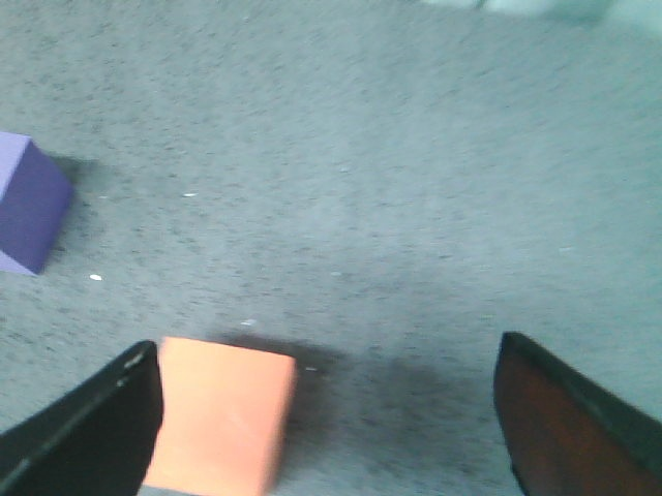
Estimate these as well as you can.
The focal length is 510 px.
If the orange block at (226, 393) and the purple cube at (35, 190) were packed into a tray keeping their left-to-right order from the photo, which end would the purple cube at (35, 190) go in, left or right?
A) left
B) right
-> A) left
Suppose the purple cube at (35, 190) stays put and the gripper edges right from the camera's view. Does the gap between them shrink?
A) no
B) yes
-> A) no
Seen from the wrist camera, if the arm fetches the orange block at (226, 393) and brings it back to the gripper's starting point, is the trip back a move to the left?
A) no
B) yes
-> A) no
